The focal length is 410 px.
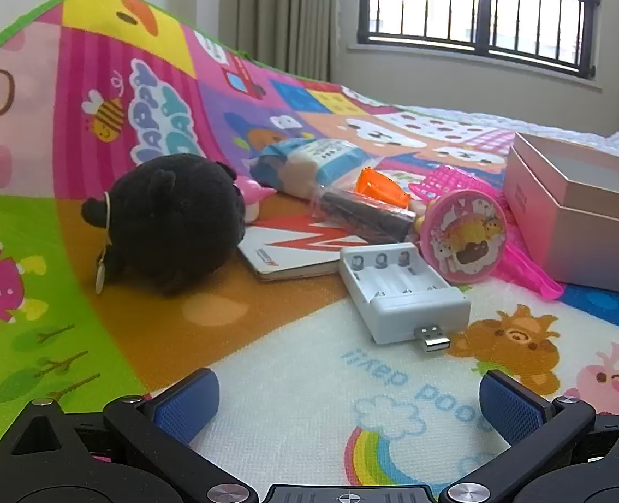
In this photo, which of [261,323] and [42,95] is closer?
[261,323]

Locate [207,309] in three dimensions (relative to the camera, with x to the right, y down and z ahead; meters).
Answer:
(-0.052, 0.029, 0.205)

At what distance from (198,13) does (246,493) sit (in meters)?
1.618

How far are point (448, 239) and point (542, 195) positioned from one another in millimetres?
87

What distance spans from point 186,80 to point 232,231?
1.051ft

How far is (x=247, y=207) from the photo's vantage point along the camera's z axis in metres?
0.287

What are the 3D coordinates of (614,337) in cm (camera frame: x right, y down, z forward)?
(16.3, 4.4, 17.2)

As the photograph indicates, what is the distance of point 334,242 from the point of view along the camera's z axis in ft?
0.897

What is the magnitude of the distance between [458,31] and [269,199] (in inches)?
83.38

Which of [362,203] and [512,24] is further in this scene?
[512,24]

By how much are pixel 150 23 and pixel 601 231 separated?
1.686 feet

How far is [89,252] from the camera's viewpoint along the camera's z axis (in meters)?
0.246

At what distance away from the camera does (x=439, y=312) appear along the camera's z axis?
180mm

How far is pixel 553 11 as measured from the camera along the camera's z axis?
68.25 inches

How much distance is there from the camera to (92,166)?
0.293m

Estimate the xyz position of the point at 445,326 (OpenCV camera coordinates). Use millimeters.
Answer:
(63, 35, 183)

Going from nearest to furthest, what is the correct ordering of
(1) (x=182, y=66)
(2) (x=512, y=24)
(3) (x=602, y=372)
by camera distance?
(3) (x=602, y=372)
(1) (x=182, y=66)
(2) (x=512, y=24)

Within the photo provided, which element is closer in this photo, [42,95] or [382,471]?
[382,471]

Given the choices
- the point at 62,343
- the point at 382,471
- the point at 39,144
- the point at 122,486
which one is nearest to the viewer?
the point at 122,486

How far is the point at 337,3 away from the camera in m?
1.803

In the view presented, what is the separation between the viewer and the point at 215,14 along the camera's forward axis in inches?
57.00

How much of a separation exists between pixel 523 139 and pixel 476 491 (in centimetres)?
35.8

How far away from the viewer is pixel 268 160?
1.227 feet
